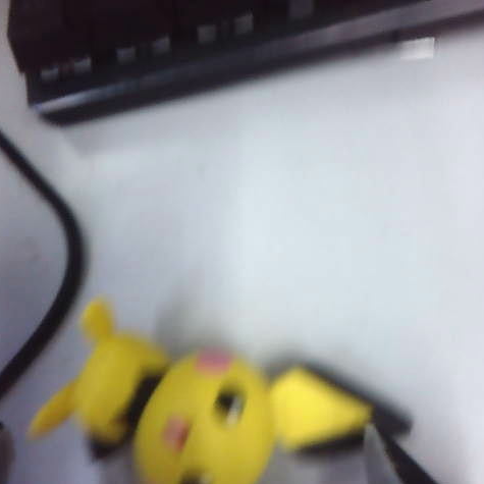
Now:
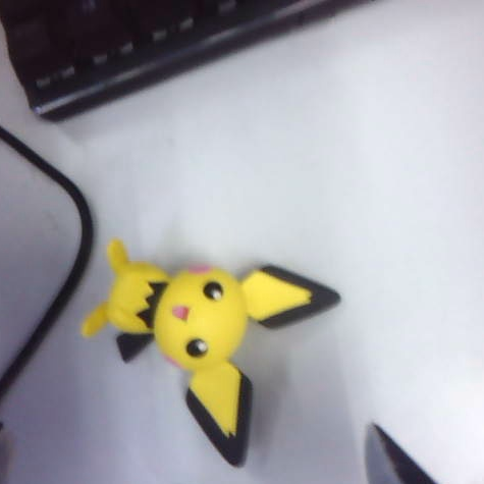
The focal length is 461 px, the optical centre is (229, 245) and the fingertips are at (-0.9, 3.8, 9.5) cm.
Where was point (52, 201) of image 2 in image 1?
[39, 224]
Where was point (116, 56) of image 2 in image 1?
[146, 52]
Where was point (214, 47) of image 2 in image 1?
[274, 56]
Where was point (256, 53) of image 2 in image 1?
[327, 73]
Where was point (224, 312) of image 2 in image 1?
[240, 437]
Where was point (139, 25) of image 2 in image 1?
[180, 15]
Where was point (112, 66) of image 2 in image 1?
[138, 64]
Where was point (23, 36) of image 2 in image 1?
[31, 10]
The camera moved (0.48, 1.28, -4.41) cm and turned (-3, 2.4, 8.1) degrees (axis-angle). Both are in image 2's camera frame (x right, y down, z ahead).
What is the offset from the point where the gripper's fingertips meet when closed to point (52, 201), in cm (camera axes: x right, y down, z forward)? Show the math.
Match in image 1: (39, 224)
Lens distortion: small
Corrected for the turn = (39, 224) rotated by (3, -2.4, -8.1) degrees = (13, 228)
Shift in x = 13 - 52 = -39 px
Pixels from centre = 13 - 229 = -216 px
Depth = (focal length · move right - pixels from centre · move ahead) / shift = (461 · 0.48 - (-216) · (-4.41)) / (-39) = (221.28 - 952.56) / (-39) = -731.28 / (-39) = 18.8 cm
Right of the camera = (x - centre x) · depth / focal length = (52 - 229) · 18.8 / 461 = -7.2 cm
Down from the camera = (y - centre y) · depth / focal length = (201 - 245) · 18.8 / 461 = -1.8 cm
From the fingertips = (right, down, depth) - fingertips = (-7.2, -1.8, 18.8) - (-0.9, 3.8, 9.5) = (-6.3, -5.6, 9.3) cm
Between the fingers? no
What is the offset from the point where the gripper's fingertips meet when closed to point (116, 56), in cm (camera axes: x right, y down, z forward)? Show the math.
Match in image 1: (146, 52)
Lens distortion: small
Corrected for the turn = (146, 52) rotated by (3, -2.4, -8.1) degrees = (95, 37)
Shift in x = 95 - 116 = -21 px
Pixels from centre = 95 - 229 = -134 px
Depth = (focal length · move right - pixels from centre · move ahead) / shift = (461 · 0.48 - (-134) · (-4.41)) / (-21) = (221.28 - 590.94) / (-21) = -369.66 / (-21) = 17.6 cm
Right of the camera = (x - centre x) · depth / focal length = (116 - 229) · 17.6 / 461 = -4.3 cm
Down from the camera = (y - centre y) · depth / focal length = (56 - 245) · 17.6 / 461 = -7.2 cm
From the fingertips = (right, down, depth) - fingertips = (-4.3, -7.2, 17.6) - (-0.9, 3.8, 9.5) = (-3.4, -11.0, 8.1) cm
Between the fingers? no
